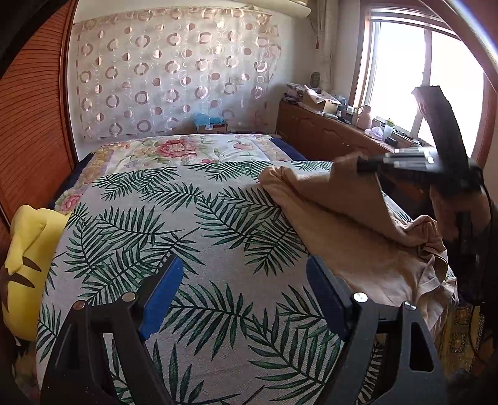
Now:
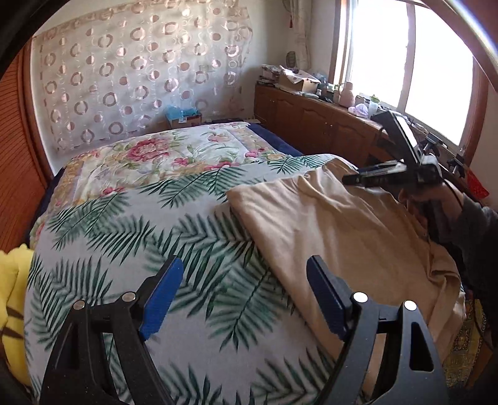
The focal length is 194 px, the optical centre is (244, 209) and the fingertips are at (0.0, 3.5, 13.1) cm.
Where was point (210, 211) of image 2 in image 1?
[247, 187]
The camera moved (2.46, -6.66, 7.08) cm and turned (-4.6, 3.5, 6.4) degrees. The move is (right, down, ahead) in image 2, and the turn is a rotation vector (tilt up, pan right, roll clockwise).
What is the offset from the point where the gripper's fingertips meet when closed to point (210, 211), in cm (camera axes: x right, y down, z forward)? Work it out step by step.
Same point in image 1: (247, 187)
Lens distortion: small
Without the rotation = (247, 187) rotated by (4.6, -3.5, -6.4) degrees = (232, 171)
Disparity in y = 171 − 211 = -40 px
Pixels from centre = 171 − 209 = -38 px
Depth = (focal length × move down − pixels from centre × move ahead) / disparity = (194 × (-6.66) − (-38) × 7.08) / (-40) = (-1292.04 − (-269.04)) / (-40) = -1023 / (-40) = 25.6 cm
Right of the camera = (x − centre x) × depth / focal length = (210 − 244) × 25.6 / 194 = -4.5 cm
Down from the camera = (y − centre y) × depth / focal length = (211 − 209) × 25.6 / 194 = 0.3 cm
From the fingertips = (right, down, depth) − fingertips = (-4.5, 0.3, 25.6) − (0.0, 3.5, 13.1) = (-4.5, -3.2, 12.5) cm
Between the fingers? no
